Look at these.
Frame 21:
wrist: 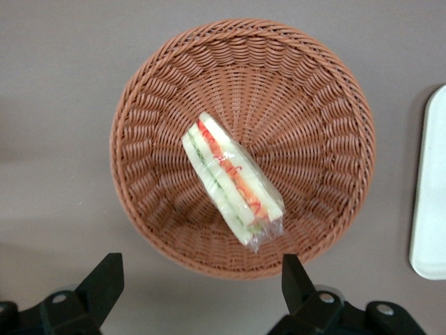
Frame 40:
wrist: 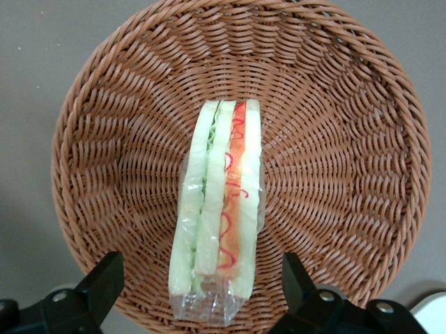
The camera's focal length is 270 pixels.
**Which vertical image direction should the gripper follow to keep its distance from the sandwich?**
down

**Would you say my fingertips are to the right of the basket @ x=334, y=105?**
no

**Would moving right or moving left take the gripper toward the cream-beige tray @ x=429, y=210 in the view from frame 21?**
right

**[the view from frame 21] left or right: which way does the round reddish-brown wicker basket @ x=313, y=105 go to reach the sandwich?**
left

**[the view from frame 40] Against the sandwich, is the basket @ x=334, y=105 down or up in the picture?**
up

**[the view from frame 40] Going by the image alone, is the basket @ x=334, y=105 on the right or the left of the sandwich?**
right

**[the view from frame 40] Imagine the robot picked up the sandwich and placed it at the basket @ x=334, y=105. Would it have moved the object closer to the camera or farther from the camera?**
farther

